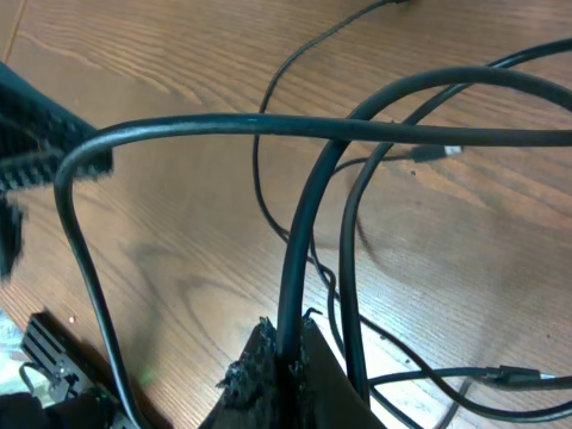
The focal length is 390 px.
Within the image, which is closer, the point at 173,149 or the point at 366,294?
the point at 366,294

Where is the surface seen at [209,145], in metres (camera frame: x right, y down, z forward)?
(-0.095, -0.084, 0.473)

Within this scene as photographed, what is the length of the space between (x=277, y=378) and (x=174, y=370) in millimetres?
447

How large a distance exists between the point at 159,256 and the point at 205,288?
0.09 m

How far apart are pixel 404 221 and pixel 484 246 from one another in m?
0.07

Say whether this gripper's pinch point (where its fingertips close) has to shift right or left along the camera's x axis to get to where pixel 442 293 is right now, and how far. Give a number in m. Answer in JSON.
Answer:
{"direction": "right", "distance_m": 0.140}

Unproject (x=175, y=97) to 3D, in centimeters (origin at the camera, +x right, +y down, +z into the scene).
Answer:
(-14.6, -15.5, 50.4)

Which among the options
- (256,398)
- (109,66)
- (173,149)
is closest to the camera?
(256,398)

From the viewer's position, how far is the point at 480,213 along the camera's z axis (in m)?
0.33

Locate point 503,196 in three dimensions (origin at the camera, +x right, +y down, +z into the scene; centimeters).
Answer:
(18.1, -1.5, 32.6)

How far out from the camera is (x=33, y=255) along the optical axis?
623 millimetres

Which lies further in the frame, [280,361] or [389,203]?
[389,203]

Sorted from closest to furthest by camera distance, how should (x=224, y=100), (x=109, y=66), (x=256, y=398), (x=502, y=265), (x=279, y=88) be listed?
(x=256, y=398)
(x=502, y=265)
(x=279, y=88)
(x=224, y=100)
(x=109, y=66)

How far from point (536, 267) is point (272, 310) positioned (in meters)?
0.25

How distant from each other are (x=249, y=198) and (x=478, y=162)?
233mm

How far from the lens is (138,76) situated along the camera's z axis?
0.54 m

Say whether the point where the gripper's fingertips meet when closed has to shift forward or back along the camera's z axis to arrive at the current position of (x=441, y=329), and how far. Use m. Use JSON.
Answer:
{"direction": "forward", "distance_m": 0.244}

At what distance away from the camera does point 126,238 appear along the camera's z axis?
1.725 feet

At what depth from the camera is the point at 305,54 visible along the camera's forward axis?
422 millimetres

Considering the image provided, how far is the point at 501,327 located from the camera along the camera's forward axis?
31.9 centimetres

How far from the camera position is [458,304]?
335 mm

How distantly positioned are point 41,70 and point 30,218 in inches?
10.23

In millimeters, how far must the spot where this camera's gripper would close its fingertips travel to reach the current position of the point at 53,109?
117

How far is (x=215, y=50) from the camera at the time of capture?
48.1 centimetres

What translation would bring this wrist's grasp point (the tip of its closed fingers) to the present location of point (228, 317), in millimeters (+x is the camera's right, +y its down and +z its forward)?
(-63, 83, 345)

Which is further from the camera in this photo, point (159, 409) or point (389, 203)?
point (159, 409)

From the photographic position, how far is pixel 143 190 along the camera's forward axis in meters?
0.52
